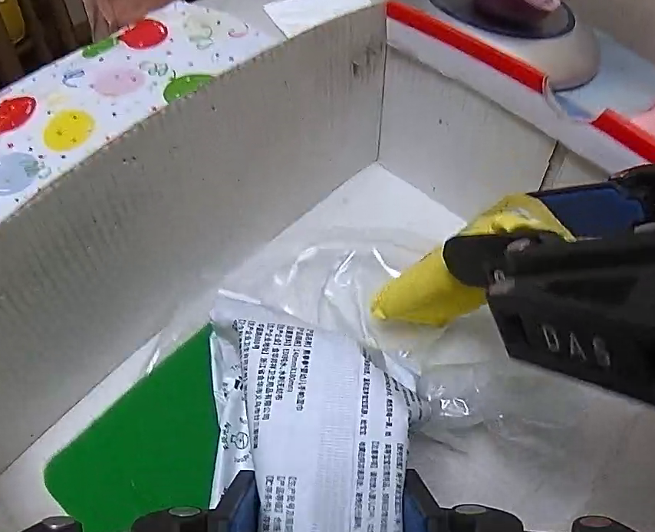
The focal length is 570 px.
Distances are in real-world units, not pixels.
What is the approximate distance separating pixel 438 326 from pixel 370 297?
0.041 metres

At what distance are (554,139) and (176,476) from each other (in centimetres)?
20.2

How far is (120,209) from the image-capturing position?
0.207 metres

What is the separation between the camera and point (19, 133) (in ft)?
1.190

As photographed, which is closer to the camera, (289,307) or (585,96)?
(289,307)

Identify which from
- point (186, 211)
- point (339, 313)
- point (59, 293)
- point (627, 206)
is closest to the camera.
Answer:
point (627, 206)

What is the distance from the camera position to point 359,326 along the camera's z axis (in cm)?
26.7

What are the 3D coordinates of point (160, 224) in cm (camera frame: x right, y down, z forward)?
(-6.8, -1.8, 22.8)

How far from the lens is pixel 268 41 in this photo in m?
0.408

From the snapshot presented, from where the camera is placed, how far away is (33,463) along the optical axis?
0.722 ft

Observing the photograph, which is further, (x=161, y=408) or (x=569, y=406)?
(x=569, y=406)

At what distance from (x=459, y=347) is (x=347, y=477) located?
0.127 m

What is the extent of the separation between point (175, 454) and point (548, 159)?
19.7 centimetres

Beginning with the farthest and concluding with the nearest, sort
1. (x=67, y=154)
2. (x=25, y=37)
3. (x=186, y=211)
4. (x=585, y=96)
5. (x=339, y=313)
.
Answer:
(x=25, y=37)
(x=585, y=96)
(x=67, y=154)
(x=339, y=313)
(x=186, y=211)

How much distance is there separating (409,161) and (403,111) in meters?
0.031

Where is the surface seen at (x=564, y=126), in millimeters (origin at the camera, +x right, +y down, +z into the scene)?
(98, -61, 223)

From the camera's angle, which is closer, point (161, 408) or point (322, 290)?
point (161, 408)

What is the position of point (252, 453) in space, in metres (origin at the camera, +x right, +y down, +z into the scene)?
(-0.019, 0.047, 0.139)

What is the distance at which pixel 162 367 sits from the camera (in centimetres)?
19.0

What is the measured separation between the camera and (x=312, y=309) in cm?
27.3

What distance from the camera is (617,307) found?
100 mm

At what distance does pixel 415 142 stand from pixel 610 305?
21.2 centimetres

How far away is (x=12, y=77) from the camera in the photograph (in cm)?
73.6
